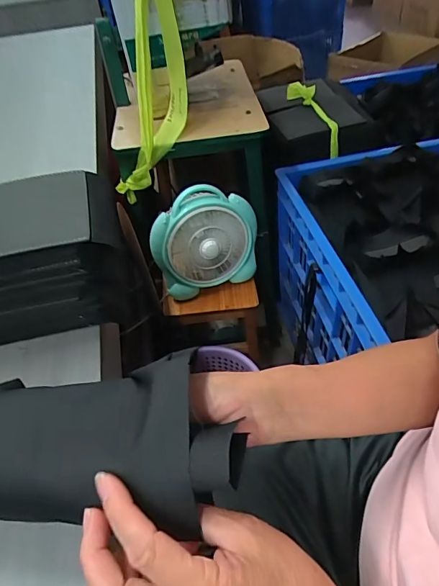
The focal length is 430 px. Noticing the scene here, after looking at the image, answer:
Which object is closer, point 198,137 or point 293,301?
point 198,137

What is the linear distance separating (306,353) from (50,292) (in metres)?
0.818

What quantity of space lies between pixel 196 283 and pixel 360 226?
0.375 meters

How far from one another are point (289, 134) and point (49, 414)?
3.069 feet

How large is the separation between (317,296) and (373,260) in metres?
0.209

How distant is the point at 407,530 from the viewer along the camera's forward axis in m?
0.340

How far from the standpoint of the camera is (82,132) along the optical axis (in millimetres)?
1476

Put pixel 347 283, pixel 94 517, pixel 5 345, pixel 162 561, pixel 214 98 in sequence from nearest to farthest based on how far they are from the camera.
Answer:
pixel 162 561 → pixel 94 517 → pixel 5 345 → pixel 347 283 → pixel 214 98

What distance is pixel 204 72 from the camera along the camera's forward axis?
1049mm

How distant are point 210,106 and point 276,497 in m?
0.857

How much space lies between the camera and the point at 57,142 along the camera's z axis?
59.10 inches

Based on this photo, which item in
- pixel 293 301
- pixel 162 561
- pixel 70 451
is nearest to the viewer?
pixel 162 561

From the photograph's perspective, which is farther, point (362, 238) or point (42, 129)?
point (42, 129)

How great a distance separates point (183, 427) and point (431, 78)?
5.942 ft

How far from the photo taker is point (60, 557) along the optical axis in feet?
1.182

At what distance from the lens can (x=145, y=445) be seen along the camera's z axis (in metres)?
0.257

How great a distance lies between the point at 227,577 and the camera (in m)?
0.218

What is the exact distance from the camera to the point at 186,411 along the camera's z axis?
272mm

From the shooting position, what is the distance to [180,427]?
0.865ft

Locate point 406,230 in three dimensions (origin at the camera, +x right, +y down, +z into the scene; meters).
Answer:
(0.360, -0.121, 0.816)

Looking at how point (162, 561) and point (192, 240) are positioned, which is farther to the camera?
point (192, 240)

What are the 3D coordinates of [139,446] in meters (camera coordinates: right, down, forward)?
(-0.048, 0.093, 0.256)

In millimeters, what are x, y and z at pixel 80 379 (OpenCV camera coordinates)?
(-173, 108, 529)
